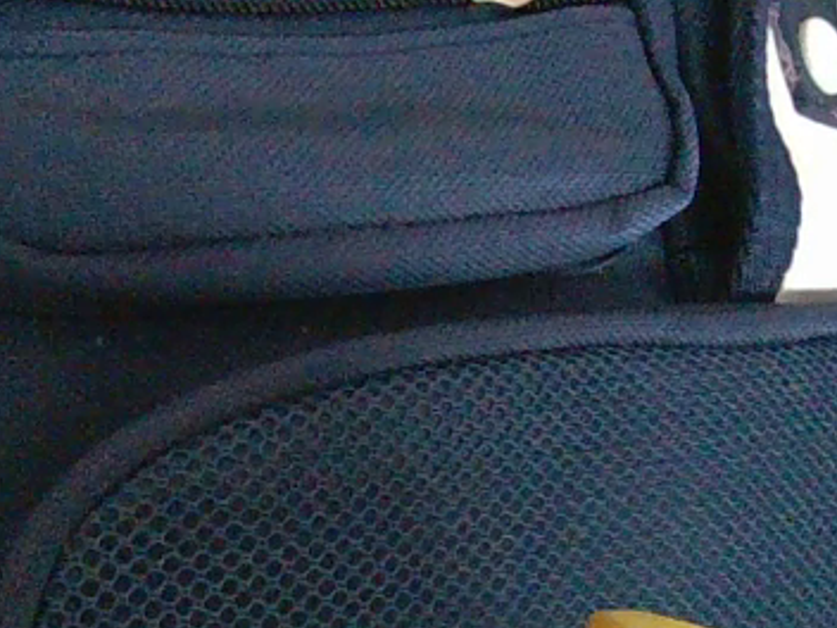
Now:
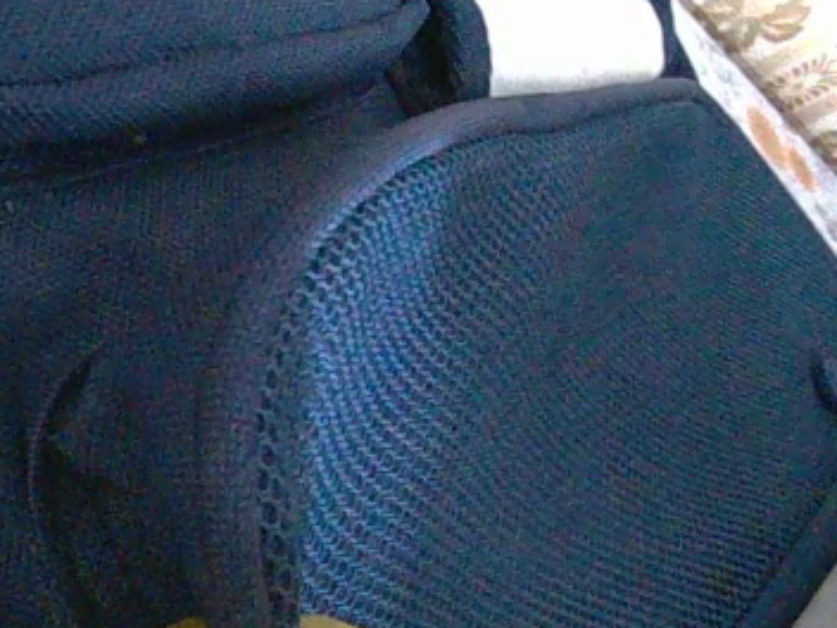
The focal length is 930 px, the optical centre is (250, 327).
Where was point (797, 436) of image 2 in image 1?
out of view
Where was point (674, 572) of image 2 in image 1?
out of view
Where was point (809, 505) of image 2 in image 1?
out of view
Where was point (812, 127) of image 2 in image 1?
out of view
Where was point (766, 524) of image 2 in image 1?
out of view
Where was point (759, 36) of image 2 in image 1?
out of view
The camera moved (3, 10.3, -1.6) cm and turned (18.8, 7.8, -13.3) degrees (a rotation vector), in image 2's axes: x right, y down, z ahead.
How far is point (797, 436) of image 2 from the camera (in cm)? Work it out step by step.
Match in image 1: out of view, so can't triangulate
Estimated depth ~ 19.2 cm
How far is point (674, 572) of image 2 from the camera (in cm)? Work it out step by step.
Match in image 1: out of view, so can't triangulate
Estimated depth ~ 14.9 cm
